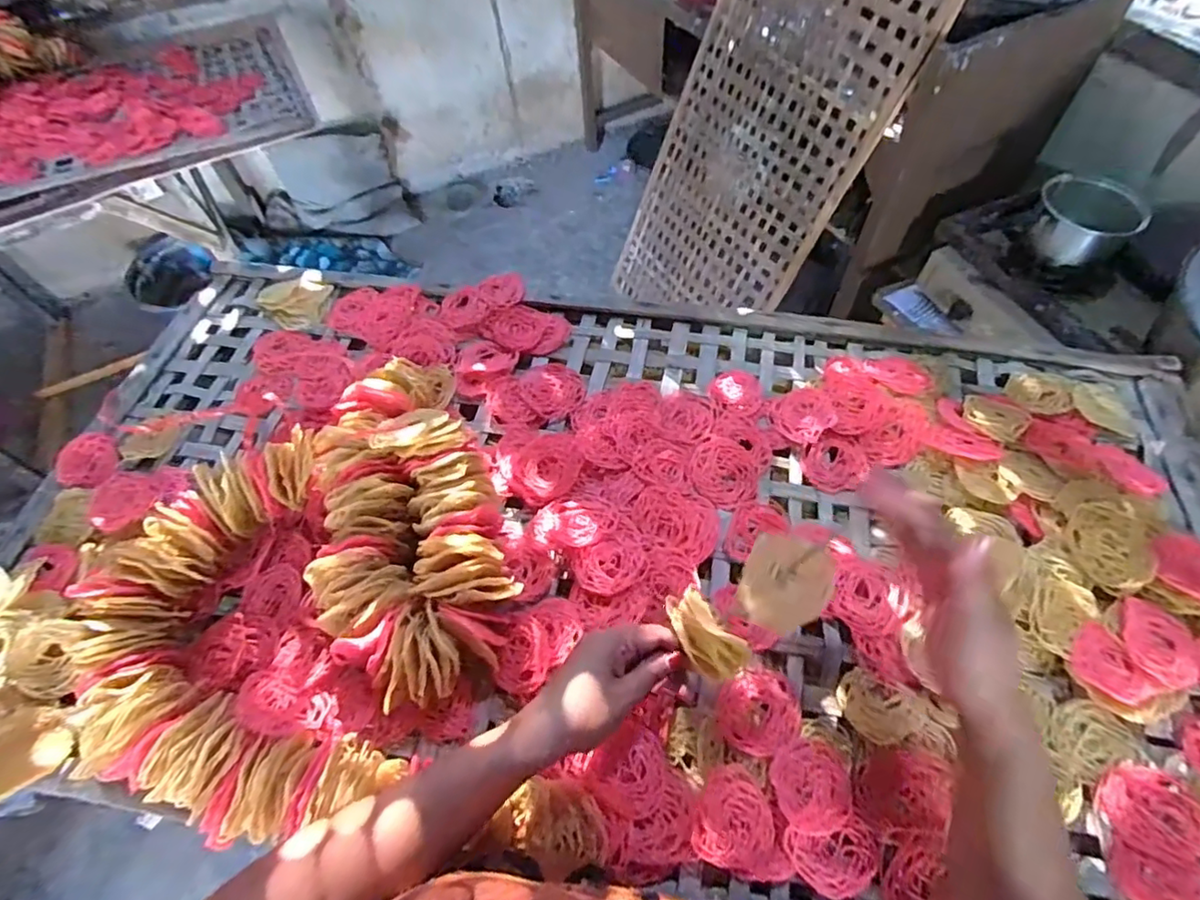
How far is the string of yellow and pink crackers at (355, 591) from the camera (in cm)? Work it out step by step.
Edges: (78, 747), (502, 512)
Physical size ~ 42.0 cm
Size in the image = sqrt((502 - 78)**2 + (747 - 512)**2) = 485 px
Focal length ~ 580 px
Distance = focal length * physical size / size in the image = 580 * 42.0 / 485 = 50.2 cm
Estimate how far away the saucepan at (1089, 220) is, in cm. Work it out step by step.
Edges: (1033, 223), (1149, 222)
Physical size ~ 23.7 cm
Size in the image = sqrt((1149 - 1033)**2 + (223 - 222)**2) = 116 px
Distance = focal length * physical size / size in the image = 580 * 23.7 / 116 = 118.5 cm
